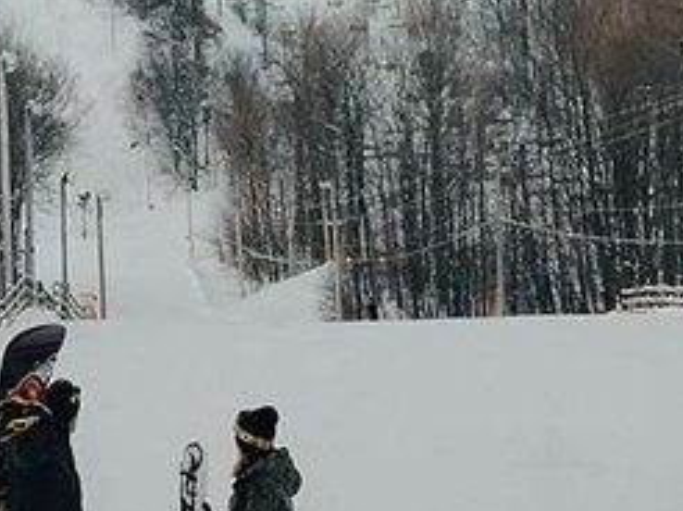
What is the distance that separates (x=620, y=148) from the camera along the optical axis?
243 ft

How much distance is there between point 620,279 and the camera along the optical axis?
7309cm

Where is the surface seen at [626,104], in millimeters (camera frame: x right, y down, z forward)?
(10156, -5432, 75130)

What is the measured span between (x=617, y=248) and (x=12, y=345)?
6426 centimetres

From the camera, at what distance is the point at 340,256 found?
7996cm

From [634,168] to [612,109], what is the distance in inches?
108

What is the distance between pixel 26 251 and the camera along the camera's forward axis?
53.3 metres

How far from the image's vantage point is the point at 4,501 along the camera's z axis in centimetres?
938

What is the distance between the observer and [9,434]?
9.34 metres

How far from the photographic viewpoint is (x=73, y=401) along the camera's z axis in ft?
31.1

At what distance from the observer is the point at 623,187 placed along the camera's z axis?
73569mm

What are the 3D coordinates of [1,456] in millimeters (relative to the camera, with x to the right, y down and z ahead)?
(-1561, 927, 9400)

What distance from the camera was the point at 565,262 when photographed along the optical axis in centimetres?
7741

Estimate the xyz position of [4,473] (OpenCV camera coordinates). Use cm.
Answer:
(-155, 100, 940)
